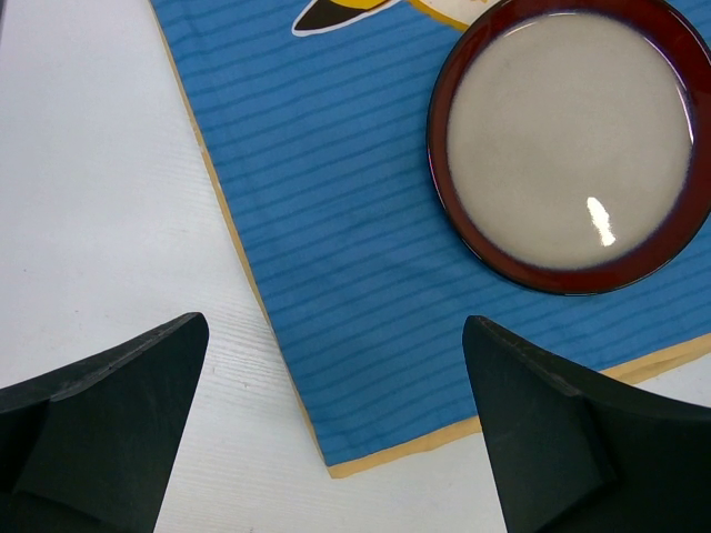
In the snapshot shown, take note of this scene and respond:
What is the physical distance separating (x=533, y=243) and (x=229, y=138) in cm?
21.5

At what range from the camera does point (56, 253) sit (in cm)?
28.7

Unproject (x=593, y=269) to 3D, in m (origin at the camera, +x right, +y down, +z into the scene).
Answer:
(0.167, -0.003, 0.295)

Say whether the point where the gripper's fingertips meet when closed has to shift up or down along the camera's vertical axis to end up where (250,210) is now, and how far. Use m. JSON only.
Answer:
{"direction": "up", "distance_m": 0.059}

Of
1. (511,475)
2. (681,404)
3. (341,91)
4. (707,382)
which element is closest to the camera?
(681,404)

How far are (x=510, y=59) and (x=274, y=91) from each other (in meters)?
0.158

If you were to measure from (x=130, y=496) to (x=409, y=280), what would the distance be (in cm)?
22.0

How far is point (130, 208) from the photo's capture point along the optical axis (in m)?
0.287

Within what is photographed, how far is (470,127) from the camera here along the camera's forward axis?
28.8 cm

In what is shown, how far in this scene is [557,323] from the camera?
30.0 centimetres

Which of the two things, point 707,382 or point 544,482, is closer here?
point 544,482

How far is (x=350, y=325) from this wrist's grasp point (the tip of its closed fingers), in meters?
0.146

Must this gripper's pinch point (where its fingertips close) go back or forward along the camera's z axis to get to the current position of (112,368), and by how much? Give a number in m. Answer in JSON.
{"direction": "back", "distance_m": 0.056}

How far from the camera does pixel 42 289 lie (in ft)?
0.944

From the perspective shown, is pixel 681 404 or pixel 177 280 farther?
pixel 177 280

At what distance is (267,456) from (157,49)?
285mm

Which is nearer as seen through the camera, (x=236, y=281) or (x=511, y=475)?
(x=511, y=475)

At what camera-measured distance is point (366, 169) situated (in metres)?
0.289

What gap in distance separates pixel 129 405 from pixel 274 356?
0.202 metres

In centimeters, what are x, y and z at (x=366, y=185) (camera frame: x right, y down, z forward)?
(1.0, -5.8, 29.0)

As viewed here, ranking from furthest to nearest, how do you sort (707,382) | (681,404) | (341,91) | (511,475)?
(707,382) → (341,91) → (511,475) → (681,404)

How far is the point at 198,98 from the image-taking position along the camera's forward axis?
0.280 m

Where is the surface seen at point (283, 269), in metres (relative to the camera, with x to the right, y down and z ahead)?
(-0.044, -0.003, 0.289)

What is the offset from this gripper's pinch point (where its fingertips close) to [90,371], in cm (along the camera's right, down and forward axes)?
(-5.0, 0.4, -5.7)

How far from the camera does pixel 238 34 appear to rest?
0.916ft

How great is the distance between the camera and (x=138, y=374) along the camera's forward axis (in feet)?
0.337

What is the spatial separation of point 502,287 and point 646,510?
24.4 cm
